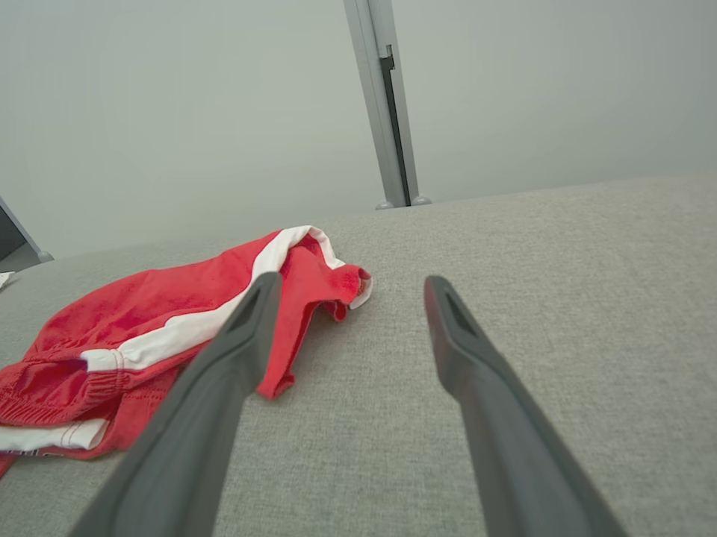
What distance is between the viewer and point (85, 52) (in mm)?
638

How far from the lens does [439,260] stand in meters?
0.286

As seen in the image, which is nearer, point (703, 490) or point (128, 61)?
point (703, 490)

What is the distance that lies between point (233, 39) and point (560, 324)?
0.640 metres

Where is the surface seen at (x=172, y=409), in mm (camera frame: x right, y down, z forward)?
(-34, 25, 65)

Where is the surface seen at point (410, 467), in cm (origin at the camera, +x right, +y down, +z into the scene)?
(2.3, 8.9, 16.3)

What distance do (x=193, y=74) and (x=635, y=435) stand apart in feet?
2.466

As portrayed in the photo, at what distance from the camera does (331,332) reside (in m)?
0.243

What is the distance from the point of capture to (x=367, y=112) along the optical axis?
61.3cm

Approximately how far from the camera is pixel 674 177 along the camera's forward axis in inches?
13.36

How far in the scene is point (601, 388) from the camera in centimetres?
17.3

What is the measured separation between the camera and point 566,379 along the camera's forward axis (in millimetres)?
180

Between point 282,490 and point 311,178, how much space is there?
1.984 feet

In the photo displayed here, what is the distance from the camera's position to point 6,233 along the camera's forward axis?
5.828 ft

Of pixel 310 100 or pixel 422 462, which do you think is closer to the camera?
pixel 422 462

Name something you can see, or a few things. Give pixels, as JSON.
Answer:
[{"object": "garment", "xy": [126, 328]}]

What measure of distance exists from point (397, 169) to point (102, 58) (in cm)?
57.6

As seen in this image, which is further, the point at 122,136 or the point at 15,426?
the point at 122,136
